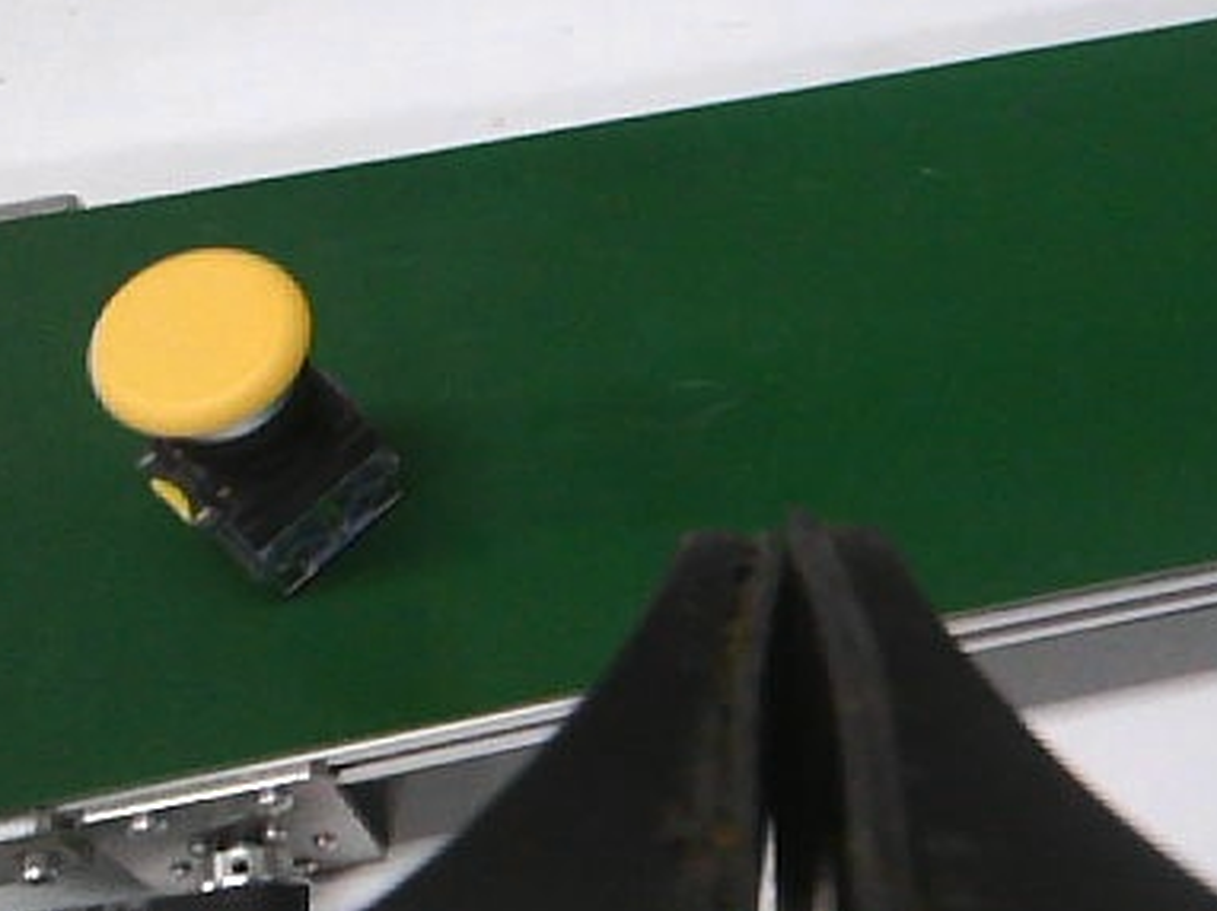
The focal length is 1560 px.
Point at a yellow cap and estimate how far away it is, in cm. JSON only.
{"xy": [199, 339], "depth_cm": 28.9}
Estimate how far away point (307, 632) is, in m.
0.323
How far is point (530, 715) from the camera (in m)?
0.316
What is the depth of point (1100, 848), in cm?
7.5
